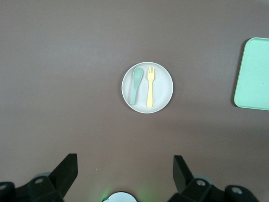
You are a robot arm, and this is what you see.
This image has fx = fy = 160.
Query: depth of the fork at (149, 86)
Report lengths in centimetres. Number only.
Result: 64.6
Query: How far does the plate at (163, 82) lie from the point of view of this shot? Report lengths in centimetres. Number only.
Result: 64.7
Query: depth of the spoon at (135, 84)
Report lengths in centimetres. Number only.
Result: 64.4
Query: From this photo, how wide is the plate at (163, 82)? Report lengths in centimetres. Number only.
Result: 20.3
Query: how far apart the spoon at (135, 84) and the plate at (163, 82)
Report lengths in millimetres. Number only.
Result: 112
